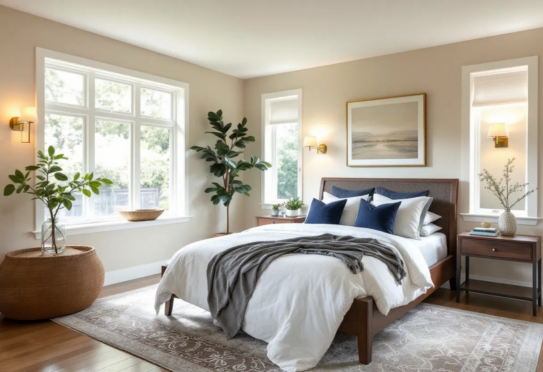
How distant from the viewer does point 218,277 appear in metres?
3.21

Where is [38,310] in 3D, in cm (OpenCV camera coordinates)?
(-190, 101, 348)

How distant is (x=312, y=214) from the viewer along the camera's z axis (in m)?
4.70

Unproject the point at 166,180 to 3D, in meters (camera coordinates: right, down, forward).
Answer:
(-1.36, -0.07, 5.58)

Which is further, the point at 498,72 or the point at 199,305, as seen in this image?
the point at 498,72

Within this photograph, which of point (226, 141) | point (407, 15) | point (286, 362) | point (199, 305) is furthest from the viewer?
point (226, 141)

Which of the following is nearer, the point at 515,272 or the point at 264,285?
the point at 264,285

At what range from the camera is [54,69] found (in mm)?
4359

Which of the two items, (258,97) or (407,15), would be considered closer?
(407,15)

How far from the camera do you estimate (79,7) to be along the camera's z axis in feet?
12.6

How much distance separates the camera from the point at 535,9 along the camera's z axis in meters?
3.79

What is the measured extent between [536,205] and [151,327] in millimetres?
3833

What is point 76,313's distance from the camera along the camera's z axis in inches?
146

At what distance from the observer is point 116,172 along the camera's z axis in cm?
494

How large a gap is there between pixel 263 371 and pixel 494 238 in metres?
2.61

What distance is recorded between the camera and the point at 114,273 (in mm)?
4766

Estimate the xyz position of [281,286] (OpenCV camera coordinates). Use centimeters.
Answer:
(6, 67, 288)

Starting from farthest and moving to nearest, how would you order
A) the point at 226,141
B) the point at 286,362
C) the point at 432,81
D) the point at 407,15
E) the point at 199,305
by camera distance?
1. the point at 226,141
2. the point at 432,81
3. the point at 407,15
4. the point at 199,305
5. the point at 286,362

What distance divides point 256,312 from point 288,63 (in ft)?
12.1

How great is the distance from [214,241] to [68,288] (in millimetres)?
1270

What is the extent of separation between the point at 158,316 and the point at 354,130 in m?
3.27

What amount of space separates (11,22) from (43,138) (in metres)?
1.07

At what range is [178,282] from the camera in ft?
11.5
